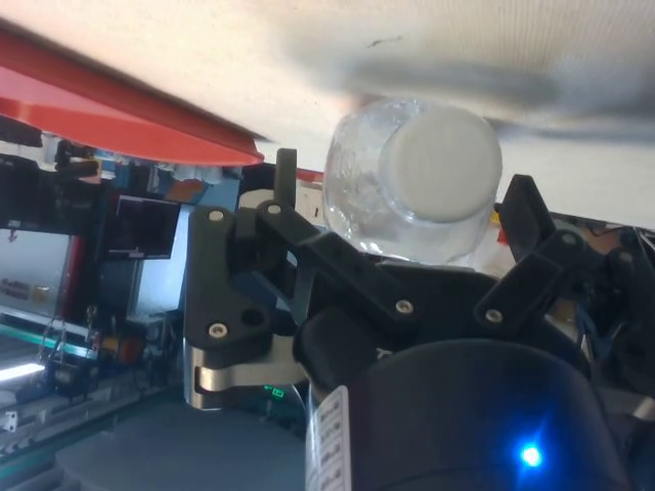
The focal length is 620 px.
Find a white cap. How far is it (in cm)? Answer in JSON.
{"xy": [442, 159], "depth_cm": 16.8}
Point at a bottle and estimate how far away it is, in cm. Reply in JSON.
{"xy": [415, 166], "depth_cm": 17.0}
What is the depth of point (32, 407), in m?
3.470
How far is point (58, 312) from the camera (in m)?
4.670
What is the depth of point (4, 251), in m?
4.942
